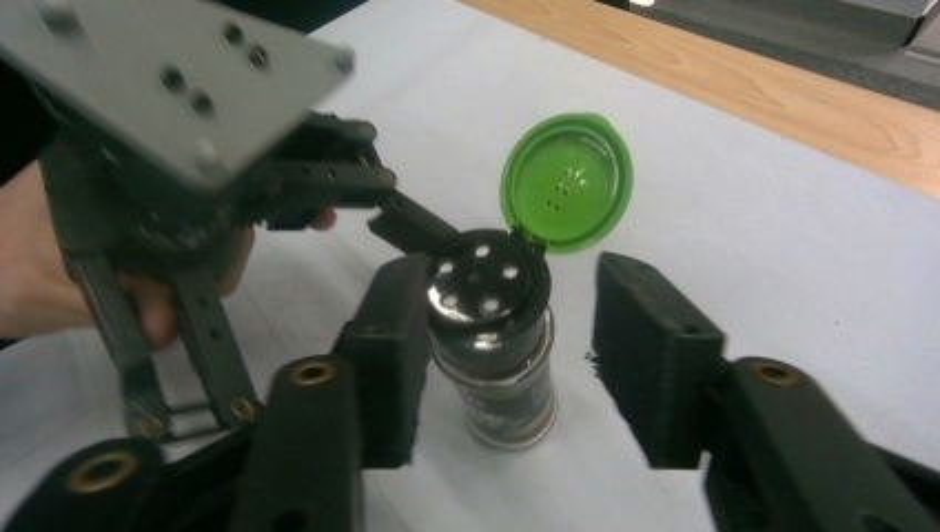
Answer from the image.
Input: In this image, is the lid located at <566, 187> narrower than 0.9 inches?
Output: no
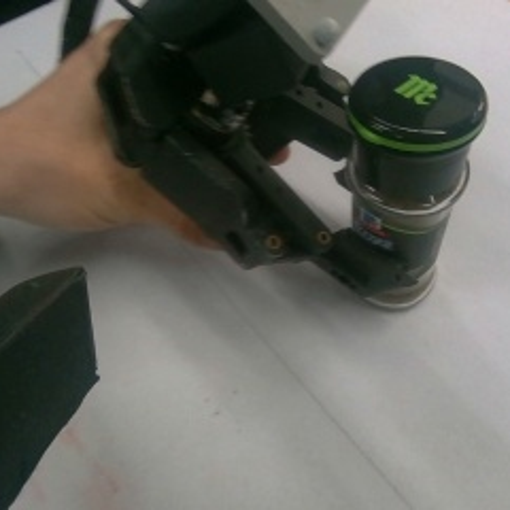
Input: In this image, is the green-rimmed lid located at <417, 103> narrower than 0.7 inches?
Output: no
